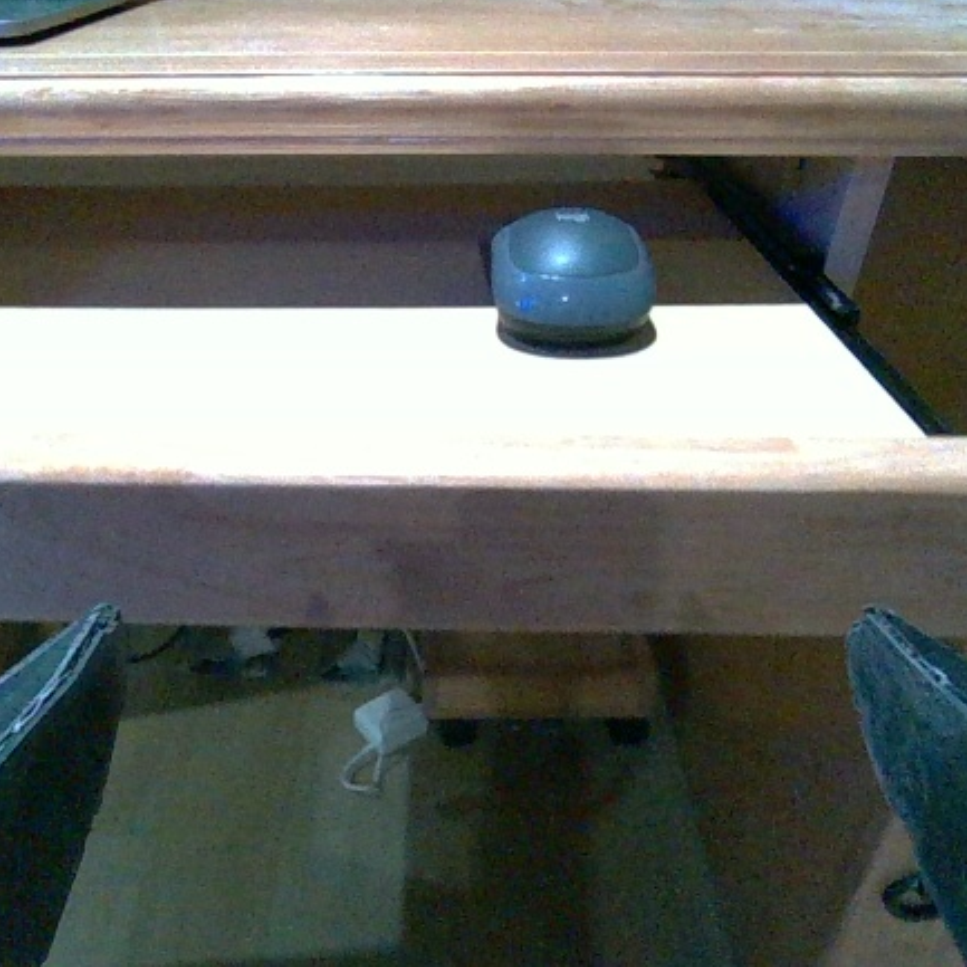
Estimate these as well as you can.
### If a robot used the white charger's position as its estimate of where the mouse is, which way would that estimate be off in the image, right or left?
left

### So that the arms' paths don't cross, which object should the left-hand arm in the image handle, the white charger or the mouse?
the white charger

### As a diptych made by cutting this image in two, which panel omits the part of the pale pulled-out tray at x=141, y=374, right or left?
right

